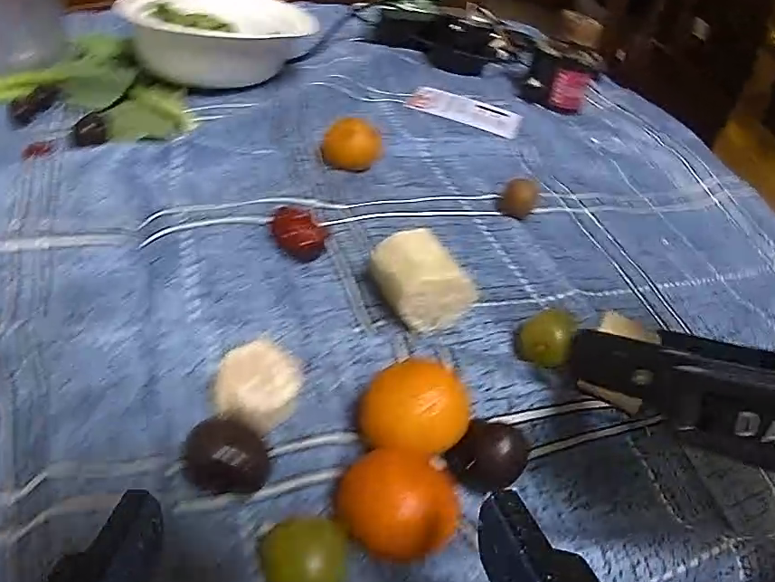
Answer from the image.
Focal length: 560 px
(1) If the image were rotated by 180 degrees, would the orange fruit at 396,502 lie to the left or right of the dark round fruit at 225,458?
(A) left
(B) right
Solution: A
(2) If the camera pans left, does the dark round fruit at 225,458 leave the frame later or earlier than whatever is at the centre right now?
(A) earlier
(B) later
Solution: B
